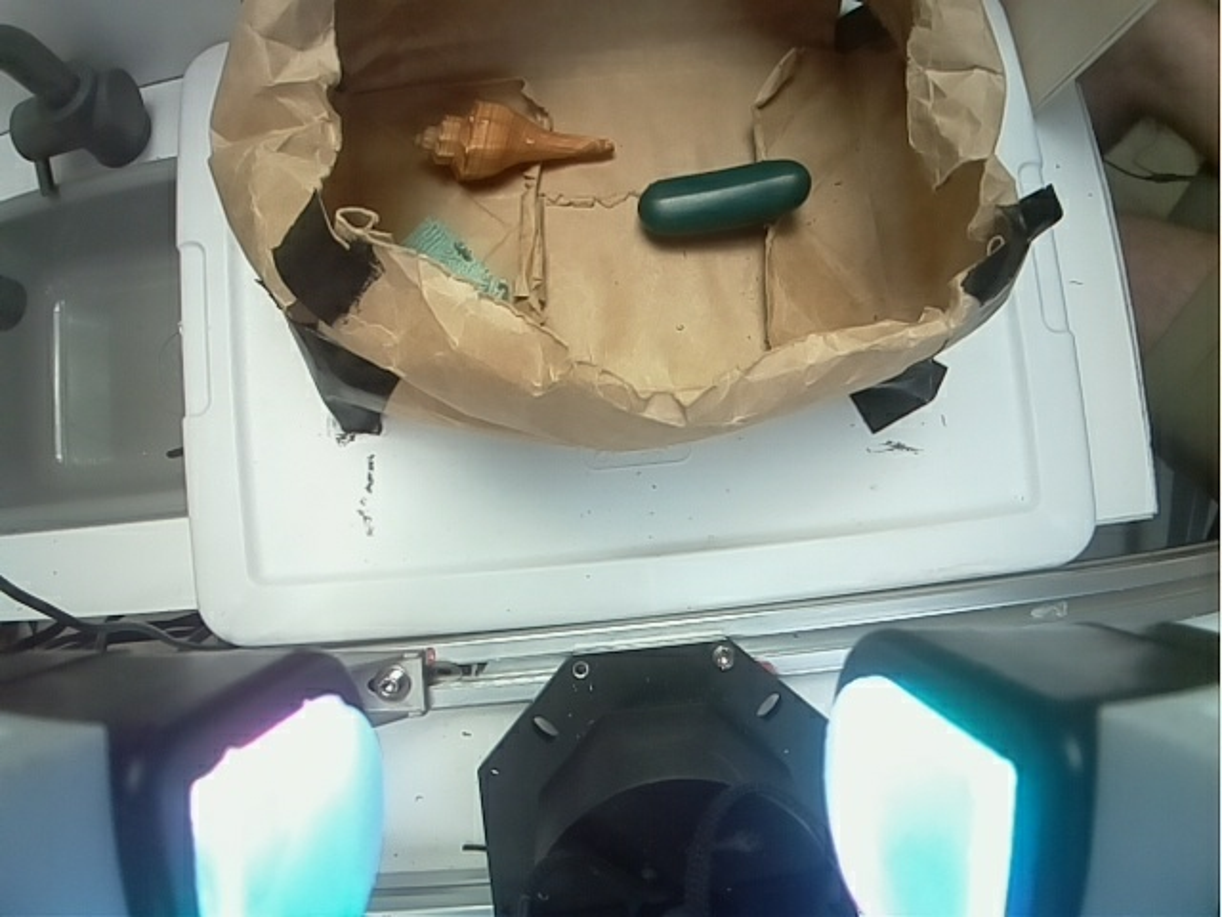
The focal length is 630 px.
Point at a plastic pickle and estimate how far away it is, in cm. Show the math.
Location: (724, 197)
Opposite edges: (640, 217), (809, 186)
Apparent size = √((809 - 640)² + (217 - 186)²) = 172 px
True size ≈ 7.2 cm
Distance from the camera = focal length × true size / apparent size = 630 × 7.2 / 172 = 26.4 cm
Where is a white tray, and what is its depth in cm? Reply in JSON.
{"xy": [631, 533], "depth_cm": 27.9}
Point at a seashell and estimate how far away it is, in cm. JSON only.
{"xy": [508, 146], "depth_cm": 26.8}
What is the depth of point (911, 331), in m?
0.16
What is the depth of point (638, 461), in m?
0.28
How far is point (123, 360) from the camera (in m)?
0.32
